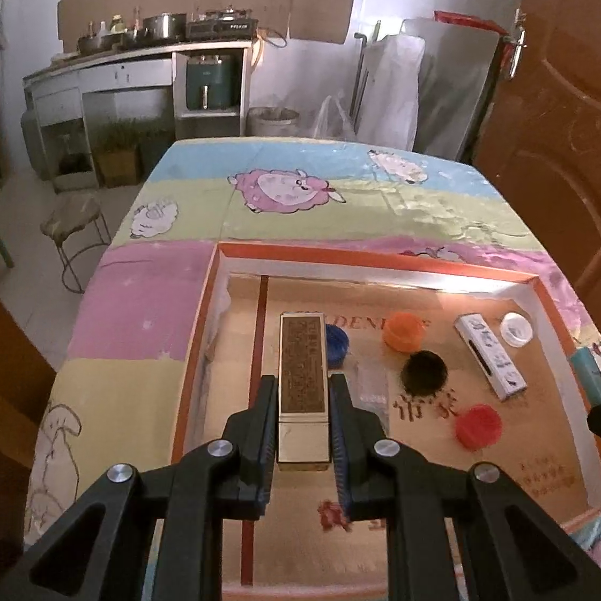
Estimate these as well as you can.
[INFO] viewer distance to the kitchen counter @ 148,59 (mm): 1050
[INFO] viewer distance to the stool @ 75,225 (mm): 875
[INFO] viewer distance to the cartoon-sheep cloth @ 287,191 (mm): 367
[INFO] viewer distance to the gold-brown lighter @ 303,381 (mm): 113
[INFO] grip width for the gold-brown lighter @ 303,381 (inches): 0.7
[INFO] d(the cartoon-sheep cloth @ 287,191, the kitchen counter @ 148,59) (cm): 134.5
